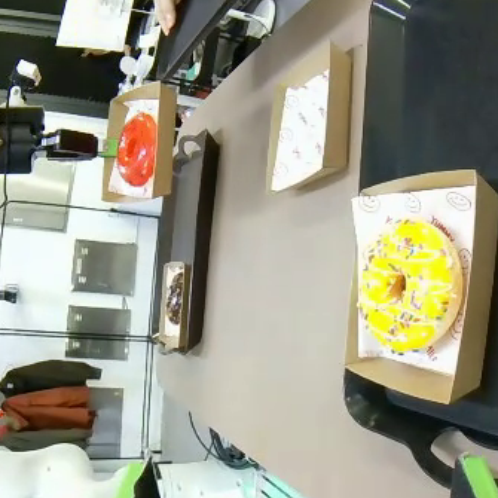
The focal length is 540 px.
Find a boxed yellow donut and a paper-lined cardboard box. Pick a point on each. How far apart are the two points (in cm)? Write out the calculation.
Boxed yellow donut: pixel (425, 228), depth ≈ 34.9 cm
Paper-lined cardboard box: pixel (153, 97), depth ≈ 59.3 cm
Offset in the image plane ≈ 32.9 cm
Depth offset = 59.3 - 34.9 = 24.4 cm
Straight-line distance = √(offset in the image plane² + depth offset²) = √(32.9² + 24.4²) = 41.0 cm
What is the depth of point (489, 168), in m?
0.339
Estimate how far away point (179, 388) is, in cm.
98.4
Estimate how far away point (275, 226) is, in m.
0.652
